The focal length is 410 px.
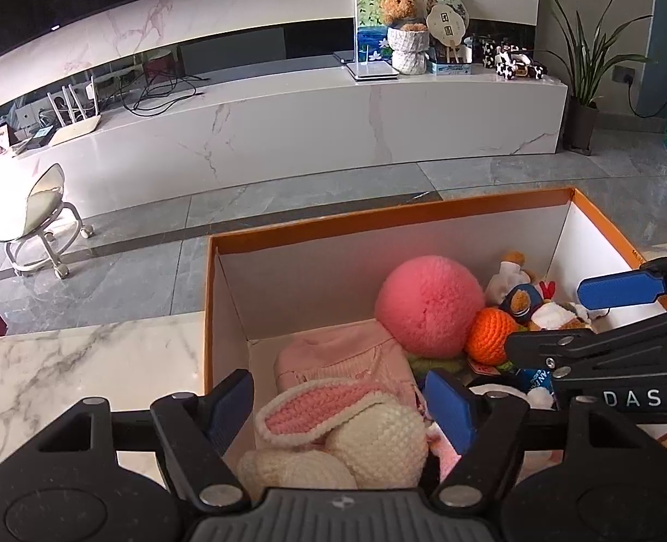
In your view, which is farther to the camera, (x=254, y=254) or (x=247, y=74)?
(x=247, y=74)

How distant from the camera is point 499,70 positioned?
4.226ft

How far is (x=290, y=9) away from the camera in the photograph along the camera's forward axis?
3.939ft

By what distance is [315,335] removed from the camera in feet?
0.963

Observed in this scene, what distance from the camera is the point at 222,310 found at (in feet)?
0.841

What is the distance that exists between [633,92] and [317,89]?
1.720m

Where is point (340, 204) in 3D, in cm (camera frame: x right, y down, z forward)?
(2.1, -20.1, 122.4)

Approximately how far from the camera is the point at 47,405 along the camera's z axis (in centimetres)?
29.6

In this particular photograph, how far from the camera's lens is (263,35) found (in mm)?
1273

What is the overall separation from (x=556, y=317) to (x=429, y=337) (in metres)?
0.094

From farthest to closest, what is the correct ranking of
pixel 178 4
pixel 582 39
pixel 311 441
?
1. pixel 582 39
2. pixel 178 4
3. pixel 311 441

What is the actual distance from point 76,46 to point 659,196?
7.547 ft

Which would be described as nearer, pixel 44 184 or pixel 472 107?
pixel 44 184

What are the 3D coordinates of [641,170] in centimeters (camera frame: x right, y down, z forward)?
(135.1, -45.4, 137.7)

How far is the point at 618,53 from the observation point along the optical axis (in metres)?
1.416

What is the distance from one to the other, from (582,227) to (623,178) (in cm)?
145.0

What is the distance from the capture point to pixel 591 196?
122.0 cm

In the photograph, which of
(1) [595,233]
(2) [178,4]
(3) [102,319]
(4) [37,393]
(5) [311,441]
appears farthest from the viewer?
(2) [178,4]

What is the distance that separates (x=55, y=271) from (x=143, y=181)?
16.91 inches

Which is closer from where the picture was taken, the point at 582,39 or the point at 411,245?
the point at 411,245

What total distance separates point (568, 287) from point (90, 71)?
159.8 centimetres

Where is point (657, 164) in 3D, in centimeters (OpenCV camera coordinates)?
(152.6, -51.4, 142.3)

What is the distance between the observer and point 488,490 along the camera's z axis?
59mm
